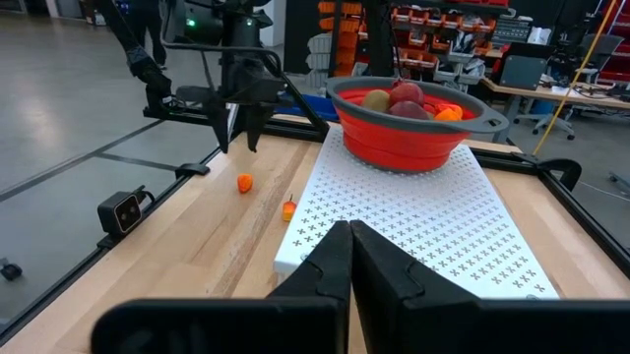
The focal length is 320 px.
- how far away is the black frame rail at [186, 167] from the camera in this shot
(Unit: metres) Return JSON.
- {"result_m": 0.6}
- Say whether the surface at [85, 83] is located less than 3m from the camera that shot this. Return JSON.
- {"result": false}
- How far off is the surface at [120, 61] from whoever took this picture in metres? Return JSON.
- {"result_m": 5.1}
